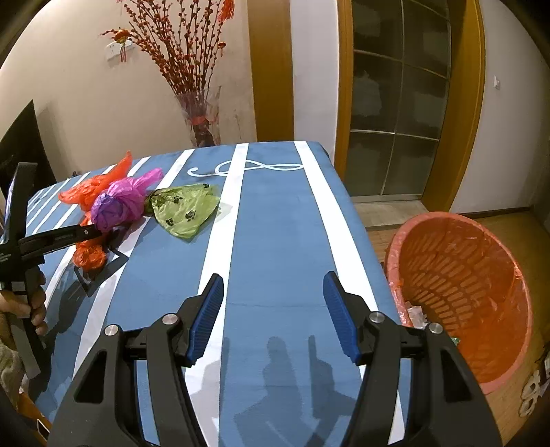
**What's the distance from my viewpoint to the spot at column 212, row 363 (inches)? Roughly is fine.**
5

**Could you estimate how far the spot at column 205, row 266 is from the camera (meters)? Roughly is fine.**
0.21

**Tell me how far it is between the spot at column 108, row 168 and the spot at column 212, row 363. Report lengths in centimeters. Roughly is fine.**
61

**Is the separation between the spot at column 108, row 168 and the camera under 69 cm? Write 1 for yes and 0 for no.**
1

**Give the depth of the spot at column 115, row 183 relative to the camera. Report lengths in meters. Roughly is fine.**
0.22

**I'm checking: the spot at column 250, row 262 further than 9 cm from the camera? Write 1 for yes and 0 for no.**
1

